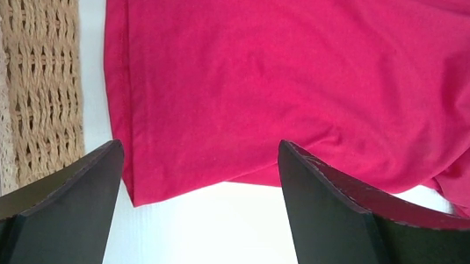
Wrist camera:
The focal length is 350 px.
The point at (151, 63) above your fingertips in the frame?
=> yes
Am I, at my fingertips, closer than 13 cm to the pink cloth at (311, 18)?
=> no
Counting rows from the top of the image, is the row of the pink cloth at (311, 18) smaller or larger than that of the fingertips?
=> smaller
